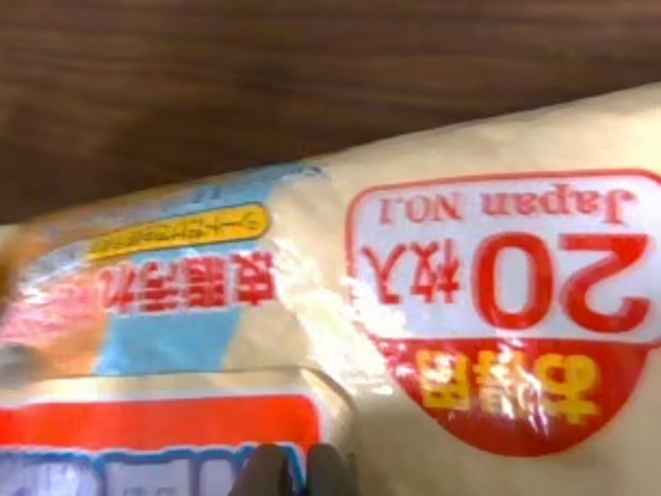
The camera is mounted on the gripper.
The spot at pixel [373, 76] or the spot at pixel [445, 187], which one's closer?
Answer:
the spot at pixel [445, 187]
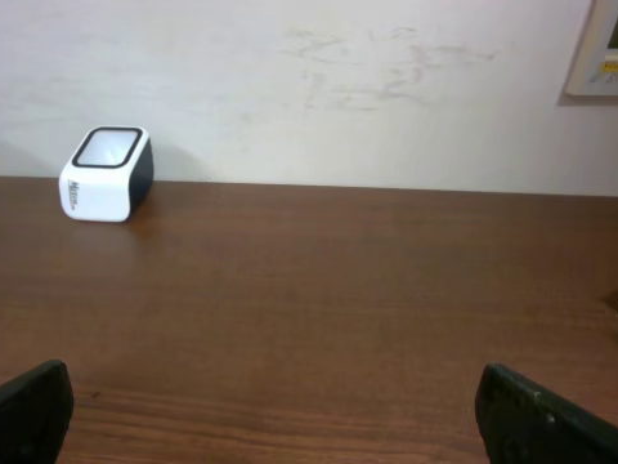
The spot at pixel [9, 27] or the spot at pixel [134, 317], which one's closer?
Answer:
the spot at pixel [134, 317]
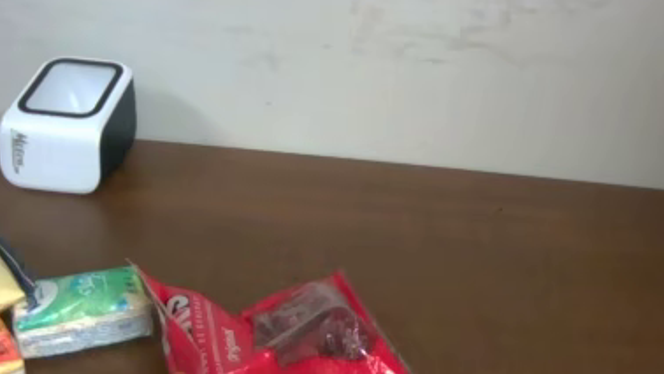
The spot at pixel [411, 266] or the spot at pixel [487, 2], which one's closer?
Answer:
the spot at pixel [411, 266]
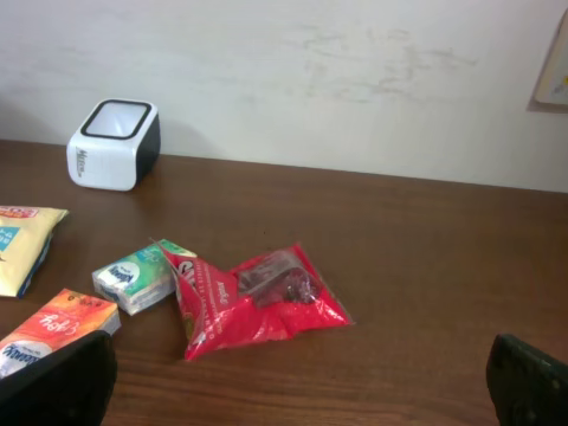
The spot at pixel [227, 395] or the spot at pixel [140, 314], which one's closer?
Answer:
the spot at pixel [227, 395]
